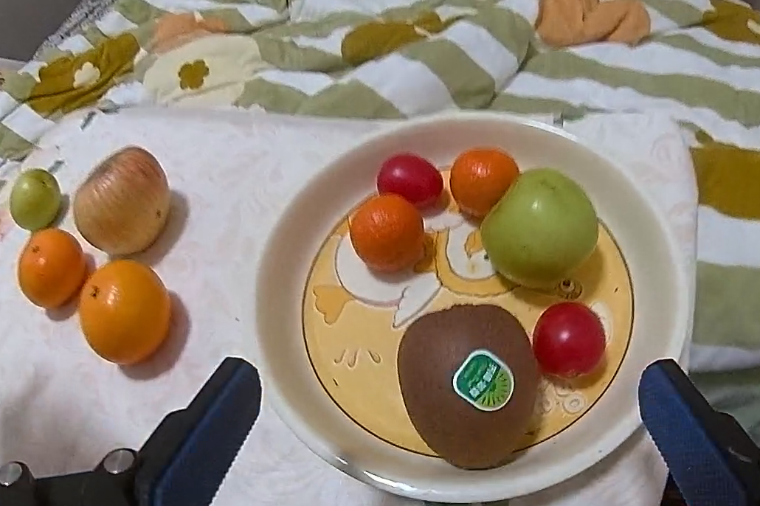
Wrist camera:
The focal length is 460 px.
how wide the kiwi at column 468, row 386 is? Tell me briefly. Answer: About 50 mm, judging by the image.
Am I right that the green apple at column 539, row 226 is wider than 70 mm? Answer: No.
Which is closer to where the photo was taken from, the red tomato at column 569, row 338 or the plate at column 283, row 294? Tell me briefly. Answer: Going with the red tomato.
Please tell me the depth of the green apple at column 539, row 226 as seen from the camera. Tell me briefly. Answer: Around 184 mm.
